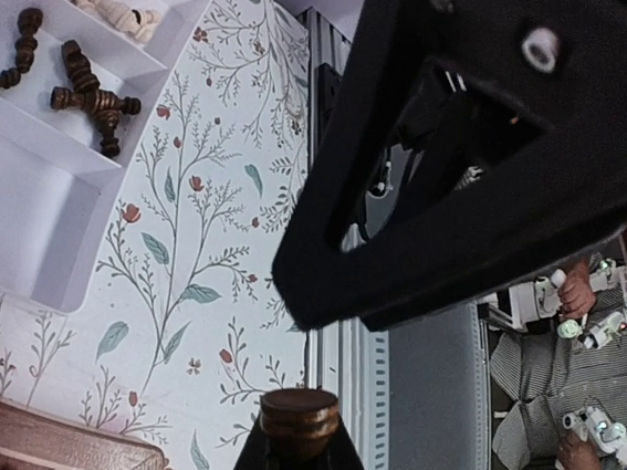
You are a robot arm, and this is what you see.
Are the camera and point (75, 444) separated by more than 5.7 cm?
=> Yes
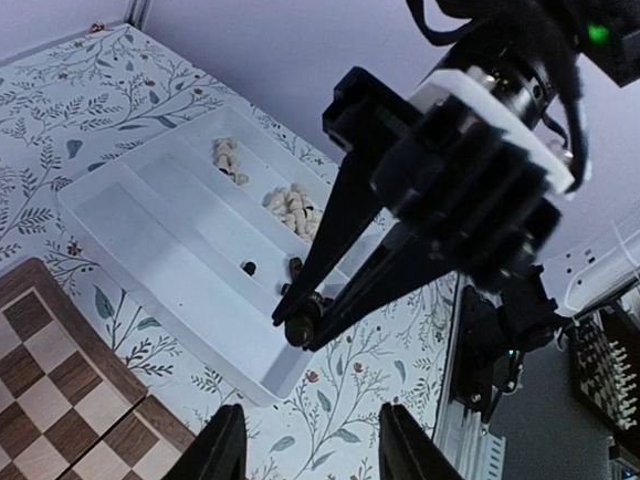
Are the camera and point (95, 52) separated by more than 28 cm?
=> Yes
